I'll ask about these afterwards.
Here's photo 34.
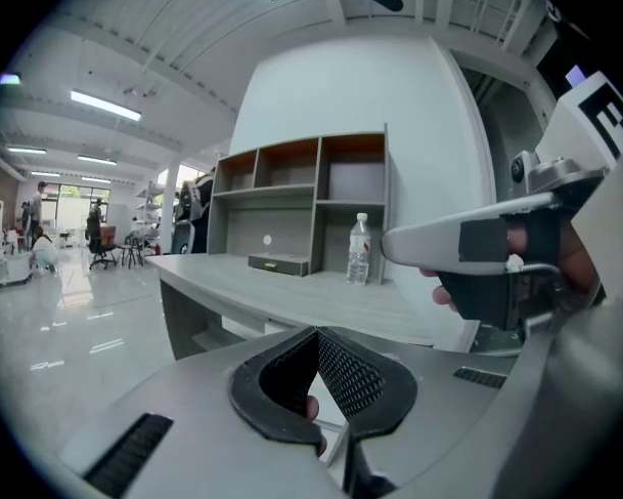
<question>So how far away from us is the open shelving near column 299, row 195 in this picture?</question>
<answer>Roughly 68.2 cm</answer>
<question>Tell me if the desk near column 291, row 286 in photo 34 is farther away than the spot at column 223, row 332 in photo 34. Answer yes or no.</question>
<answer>No</answer>
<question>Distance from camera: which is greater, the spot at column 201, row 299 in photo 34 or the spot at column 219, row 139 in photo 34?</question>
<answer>The spot at column 219, row 139 in photo 34</answer>
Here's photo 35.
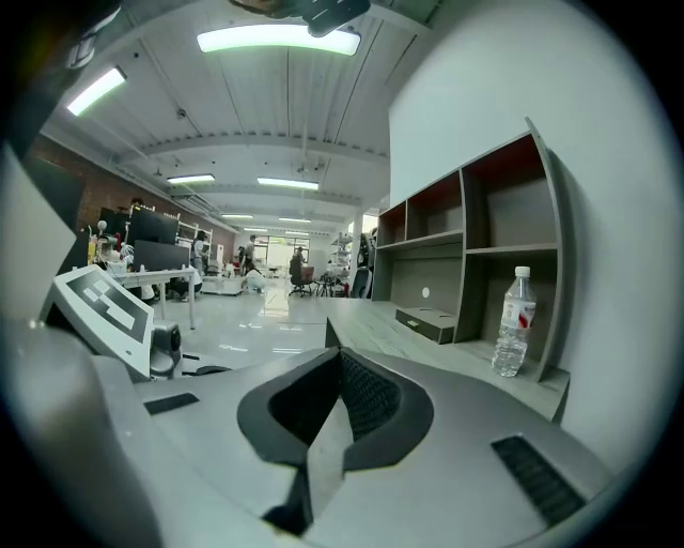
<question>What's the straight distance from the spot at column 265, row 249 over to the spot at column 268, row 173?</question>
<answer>Roughly 230.1 cm</answer>
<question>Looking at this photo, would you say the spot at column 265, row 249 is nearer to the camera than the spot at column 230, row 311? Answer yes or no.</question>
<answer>No</answer>
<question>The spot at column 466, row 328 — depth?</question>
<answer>Roughly 41.1 cm</answer>
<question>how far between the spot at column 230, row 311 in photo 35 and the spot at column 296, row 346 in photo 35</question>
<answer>Roughly 177.6 cm</answer>
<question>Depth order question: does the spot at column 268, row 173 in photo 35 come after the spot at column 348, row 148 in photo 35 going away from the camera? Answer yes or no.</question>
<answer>Yes</answer>
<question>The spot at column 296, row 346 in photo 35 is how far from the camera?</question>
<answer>Roughly 186.8 cm</answer>
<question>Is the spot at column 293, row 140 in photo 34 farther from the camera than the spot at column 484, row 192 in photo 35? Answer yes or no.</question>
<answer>Yes</answer>
